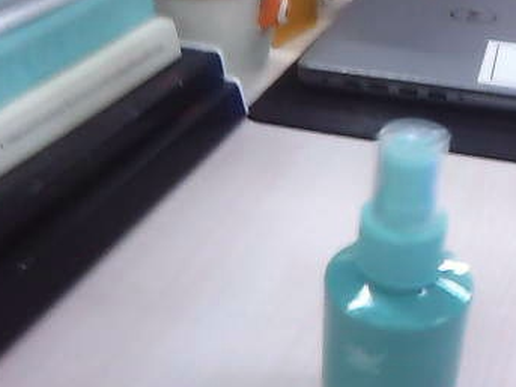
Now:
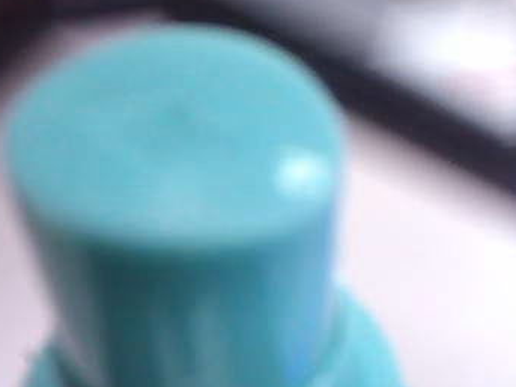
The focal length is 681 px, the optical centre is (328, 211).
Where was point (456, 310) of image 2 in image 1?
out of view
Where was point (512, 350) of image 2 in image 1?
out of view
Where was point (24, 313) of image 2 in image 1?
[196, 301]
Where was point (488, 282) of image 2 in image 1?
out of view
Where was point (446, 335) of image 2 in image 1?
out of view
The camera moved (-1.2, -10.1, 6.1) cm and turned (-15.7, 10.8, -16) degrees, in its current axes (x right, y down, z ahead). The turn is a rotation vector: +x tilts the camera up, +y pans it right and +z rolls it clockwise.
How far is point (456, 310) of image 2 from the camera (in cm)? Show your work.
Match in image 1: out of view, so can't triangulate
Depth by eye ≈ 29.8 cm
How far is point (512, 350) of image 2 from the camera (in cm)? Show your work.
Match in image 1: out of view, so can't triangulate
Depth by eye ≈ 29.5 cm
